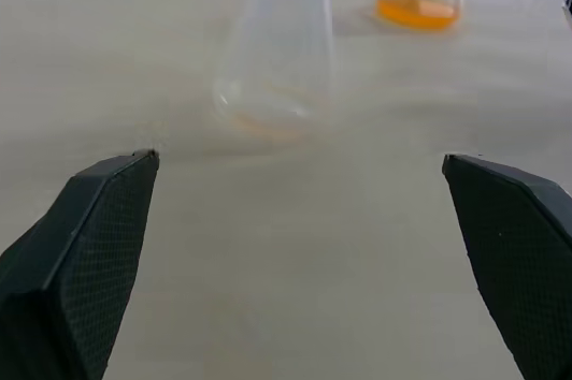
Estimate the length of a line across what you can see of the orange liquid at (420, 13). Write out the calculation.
Real size: about 8.1 cm
Edge pixels: (376, 3), (455, 21)
Size in pixels = sqrt((455 - 376)^2 + (21 - 3)^2) = 81 px
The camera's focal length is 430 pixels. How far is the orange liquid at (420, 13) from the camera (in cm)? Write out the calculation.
Distance from the camera = focal length * real size / size in pixels = 430 * 8.1 / 81 = 43.0 cm
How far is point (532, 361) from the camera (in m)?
0.069
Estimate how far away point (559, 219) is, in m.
0.066
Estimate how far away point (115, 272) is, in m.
0.074
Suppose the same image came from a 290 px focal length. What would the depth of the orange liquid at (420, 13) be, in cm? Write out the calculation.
Distance from the camera = focal length * real size / size in pixels = 290 * 8.1 / 81 = 29.0 cm
